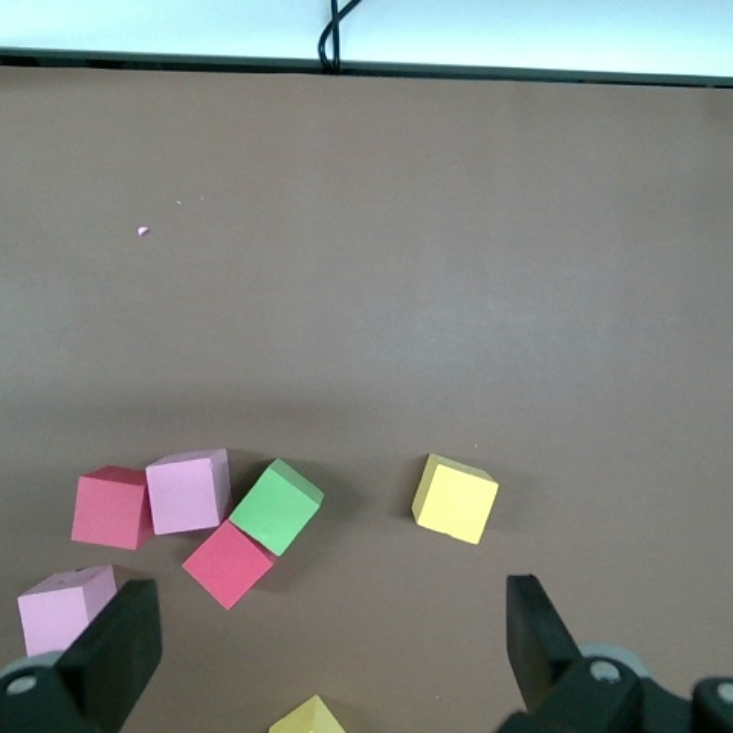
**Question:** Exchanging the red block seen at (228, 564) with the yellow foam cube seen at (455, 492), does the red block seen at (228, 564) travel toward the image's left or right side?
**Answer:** right

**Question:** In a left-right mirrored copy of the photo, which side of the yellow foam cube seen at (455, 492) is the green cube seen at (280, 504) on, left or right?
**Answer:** right

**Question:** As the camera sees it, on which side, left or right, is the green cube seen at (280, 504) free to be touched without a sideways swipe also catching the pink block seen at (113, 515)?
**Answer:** right

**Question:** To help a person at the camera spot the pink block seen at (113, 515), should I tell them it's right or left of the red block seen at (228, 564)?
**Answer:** left

